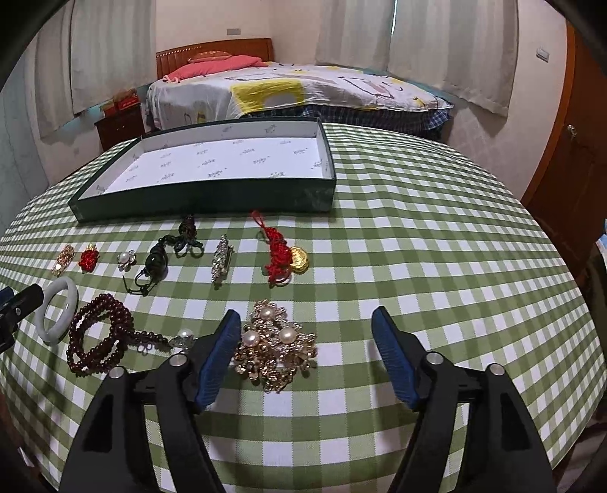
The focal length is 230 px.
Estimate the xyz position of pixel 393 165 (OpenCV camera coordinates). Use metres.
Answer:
(0.121, -0.125, 0.296)

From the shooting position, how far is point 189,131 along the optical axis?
31.7 cm

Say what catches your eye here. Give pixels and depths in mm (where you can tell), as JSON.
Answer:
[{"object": "pearl brooch", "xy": [275, 343], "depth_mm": 116}, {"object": "empty tray", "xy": [205, 193], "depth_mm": 184}, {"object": "dark bead strand", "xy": [99, 334]}, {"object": "bangle", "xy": [57, 311]}, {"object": "bed", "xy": [296, 91], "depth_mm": 534}]

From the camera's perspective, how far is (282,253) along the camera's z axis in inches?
6.35

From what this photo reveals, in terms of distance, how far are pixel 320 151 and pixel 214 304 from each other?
0.791 feet

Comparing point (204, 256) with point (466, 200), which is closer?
point (204, 256)

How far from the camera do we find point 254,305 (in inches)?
5.57

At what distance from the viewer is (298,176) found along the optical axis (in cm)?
24.9

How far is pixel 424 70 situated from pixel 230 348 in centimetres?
176.2

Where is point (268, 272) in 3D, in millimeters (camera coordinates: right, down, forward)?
(-27, 12, 158)

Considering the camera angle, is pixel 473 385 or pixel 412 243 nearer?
pixel 473 385

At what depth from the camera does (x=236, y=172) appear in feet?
0.834

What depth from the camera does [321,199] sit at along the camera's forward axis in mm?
195

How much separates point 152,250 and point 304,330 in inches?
5.14

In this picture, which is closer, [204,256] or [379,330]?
[379,330]

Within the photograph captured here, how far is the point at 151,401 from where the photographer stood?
5.6 cm

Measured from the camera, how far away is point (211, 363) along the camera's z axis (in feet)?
0.240

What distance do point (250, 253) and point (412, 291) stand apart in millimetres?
122
